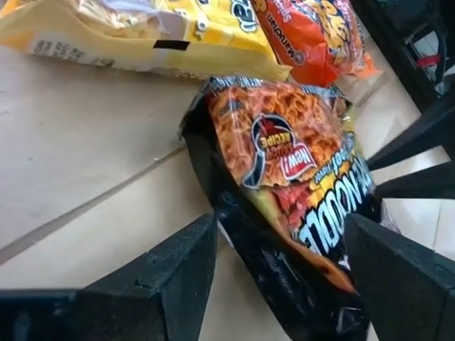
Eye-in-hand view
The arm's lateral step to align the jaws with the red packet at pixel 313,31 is 2.5cm to the right.
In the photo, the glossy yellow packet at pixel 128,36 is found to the left of the gripper.
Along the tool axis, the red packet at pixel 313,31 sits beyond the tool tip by 10.6cm.
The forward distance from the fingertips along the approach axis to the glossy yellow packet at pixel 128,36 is 1.6cm.
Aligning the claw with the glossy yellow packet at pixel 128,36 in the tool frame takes 5.3cm to the left and 6.3cm up.
